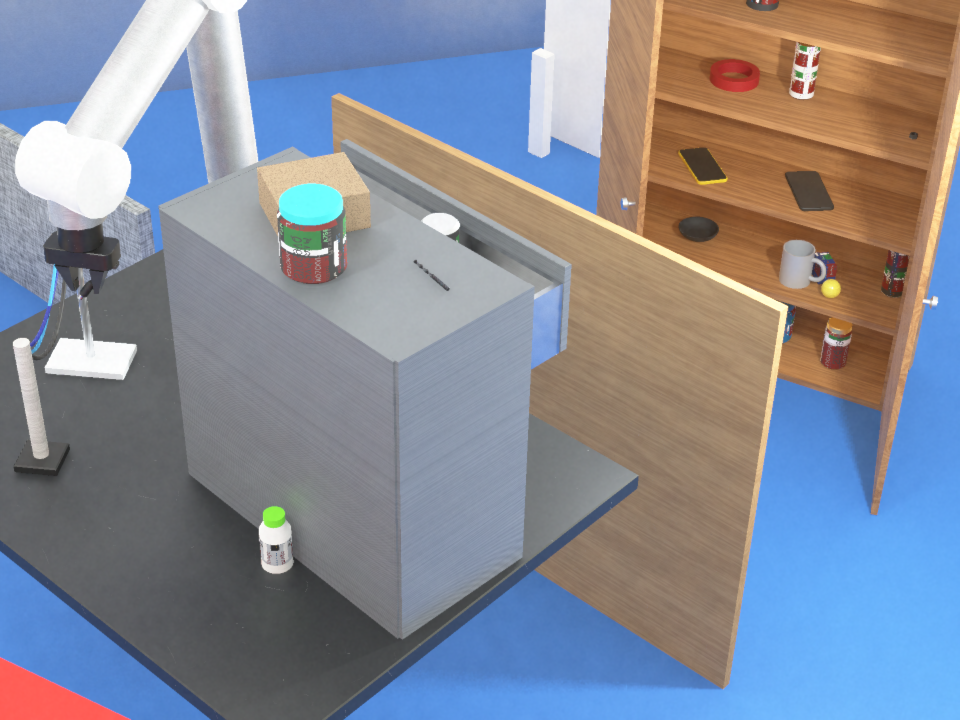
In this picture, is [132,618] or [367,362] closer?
[367,362]

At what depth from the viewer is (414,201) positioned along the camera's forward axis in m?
2.340

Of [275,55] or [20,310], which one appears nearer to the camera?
[20,310]

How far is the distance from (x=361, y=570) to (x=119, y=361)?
681 millimetres

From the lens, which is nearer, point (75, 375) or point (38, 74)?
point (75, 375)

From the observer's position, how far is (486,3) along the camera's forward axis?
513.5 centimetres

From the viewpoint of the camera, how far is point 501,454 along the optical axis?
2.231 meters

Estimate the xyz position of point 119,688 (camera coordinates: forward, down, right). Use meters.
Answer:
(3.154, 0.612, -0.671)

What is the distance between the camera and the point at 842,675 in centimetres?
321.1

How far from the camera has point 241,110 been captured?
7.984 feet

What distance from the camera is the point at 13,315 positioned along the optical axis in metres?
4.092

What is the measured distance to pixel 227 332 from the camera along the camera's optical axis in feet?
7.373

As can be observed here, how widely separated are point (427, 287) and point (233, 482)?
19.86 inches

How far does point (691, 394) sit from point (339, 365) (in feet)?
3.162

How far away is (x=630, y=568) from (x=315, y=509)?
3.527 ft

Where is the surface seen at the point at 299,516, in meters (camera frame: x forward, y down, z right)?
(2.320, 0.214, -0.247)

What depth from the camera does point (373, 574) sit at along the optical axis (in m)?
2.236
